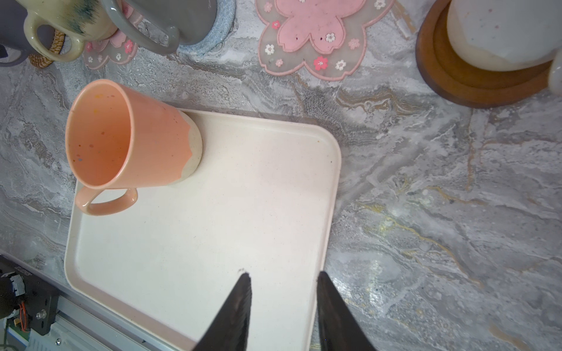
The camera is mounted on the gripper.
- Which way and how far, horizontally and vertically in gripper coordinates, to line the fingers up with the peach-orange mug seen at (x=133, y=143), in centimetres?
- It's 11.9 cm to the left and 3.4 cm up in the gripper's frame.
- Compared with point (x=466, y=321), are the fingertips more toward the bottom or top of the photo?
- The fingertips are nearer the top of the photo than point (x=466, y=321).
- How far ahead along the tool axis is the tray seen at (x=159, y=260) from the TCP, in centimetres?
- It's 12.7 cm.
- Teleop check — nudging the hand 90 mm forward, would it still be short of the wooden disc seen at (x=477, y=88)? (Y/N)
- Y
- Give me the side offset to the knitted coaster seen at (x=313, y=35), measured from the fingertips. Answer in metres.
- My estimate is 0.037 m to the right.
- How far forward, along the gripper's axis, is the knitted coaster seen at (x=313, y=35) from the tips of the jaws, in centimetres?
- Around 19.4 cm to go.
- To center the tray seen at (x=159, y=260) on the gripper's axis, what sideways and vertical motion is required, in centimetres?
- To line the gripper up with the tray seen at (x=159, y=260) in its own frame, it should move 16.4 cm to the left and 13.3 cm down.
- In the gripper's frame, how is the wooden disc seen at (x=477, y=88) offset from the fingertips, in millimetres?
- The hand-frame displacement from the fingertips to the wooden disc seen at (x=477, y=88) is 166 mm to the right, 71 mm up and 114 mm forward.
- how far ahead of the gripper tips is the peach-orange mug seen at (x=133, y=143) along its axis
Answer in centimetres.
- Around 9.3 cm to go.
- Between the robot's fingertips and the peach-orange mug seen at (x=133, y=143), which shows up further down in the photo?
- The robot's fingertips are further down in the photo.
